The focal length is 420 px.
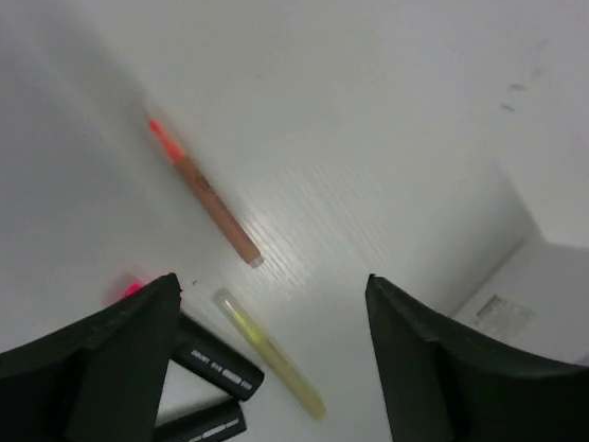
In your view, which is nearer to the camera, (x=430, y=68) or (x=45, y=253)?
(x=45, y=253)

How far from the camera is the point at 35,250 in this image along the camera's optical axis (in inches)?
8.99

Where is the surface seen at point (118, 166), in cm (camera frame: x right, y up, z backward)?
(-10.1, 3.1, -23.7)

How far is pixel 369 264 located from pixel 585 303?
0.134 m

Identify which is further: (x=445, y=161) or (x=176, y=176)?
(x=445, y=161)

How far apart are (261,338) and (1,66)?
0.212 m

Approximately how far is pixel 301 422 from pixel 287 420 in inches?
0.43

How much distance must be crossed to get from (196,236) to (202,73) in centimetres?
9.7

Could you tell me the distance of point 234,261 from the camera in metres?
0.265

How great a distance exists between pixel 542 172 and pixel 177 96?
0.284 m

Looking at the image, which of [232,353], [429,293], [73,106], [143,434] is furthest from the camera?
[429,293]

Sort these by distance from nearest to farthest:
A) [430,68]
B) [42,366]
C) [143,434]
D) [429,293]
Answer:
[42,366], [143,434], [430,68], [429,293]

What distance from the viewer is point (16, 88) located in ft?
0.715

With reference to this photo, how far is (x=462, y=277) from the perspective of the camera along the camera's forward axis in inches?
12.63

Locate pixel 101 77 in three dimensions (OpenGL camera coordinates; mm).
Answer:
(-107, 79, -230)

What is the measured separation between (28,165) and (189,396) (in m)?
0.168

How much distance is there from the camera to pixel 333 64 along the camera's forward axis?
0.271m

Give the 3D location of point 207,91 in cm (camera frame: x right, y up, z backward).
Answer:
(-5.2, 7.7, -24.8)

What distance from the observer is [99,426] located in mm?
86

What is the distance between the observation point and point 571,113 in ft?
1.102

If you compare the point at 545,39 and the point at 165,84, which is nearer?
the point at 165,84

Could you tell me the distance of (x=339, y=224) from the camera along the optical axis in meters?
0.284

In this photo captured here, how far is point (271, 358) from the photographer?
0.275m
